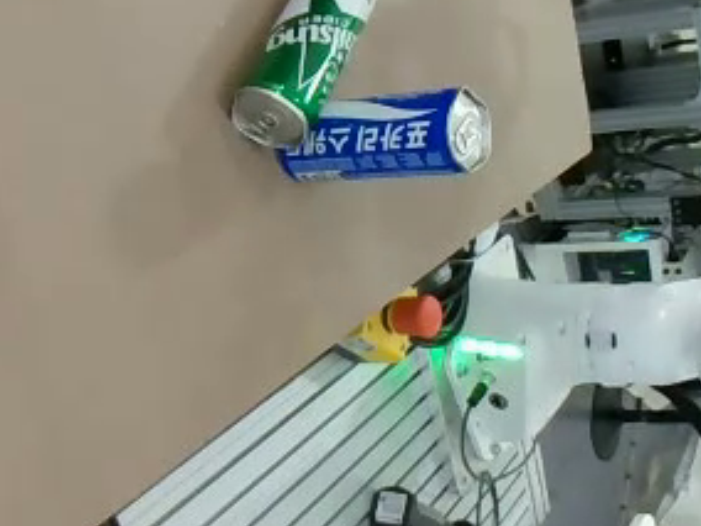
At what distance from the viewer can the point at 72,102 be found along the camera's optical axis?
449 millimetres

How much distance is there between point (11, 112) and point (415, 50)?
15.29 inches

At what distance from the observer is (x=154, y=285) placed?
49.7cm

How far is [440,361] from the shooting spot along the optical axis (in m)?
0.976

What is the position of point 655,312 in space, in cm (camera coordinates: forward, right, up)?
(88.7, 31.6, -4.8)

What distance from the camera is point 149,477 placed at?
49.2 centimetres

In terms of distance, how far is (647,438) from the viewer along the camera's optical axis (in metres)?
3.938

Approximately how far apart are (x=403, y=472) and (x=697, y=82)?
190.5cm

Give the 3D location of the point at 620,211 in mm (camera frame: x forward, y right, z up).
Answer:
(3016, 941, 192)

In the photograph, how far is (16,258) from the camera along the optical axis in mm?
422

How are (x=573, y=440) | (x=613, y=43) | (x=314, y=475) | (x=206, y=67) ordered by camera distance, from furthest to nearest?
(x=573, y=440)
(x=613, y=43)
(x=314, y=475)
(x=206, y=67)

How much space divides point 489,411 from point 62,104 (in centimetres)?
70.2

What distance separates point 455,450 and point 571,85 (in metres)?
0.449

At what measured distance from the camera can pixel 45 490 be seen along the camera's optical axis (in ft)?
1.419

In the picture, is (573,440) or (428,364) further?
(573,440)

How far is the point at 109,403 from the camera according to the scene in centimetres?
47.0

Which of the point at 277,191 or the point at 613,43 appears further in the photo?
the point at 613,43

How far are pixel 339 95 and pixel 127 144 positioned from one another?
0.202 meters

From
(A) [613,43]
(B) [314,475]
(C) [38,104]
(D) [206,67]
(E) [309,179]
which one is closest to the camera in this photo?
(C) [38,104]

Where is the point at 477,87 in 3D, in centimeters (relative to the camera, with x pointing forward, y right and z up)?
(81.2, 11.6, 16.4)

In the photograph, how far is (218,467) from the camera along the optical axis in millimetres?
711

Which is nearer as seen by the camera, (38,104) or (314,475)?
(38,104)

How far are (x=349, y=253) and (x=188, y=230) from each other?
0.523ft
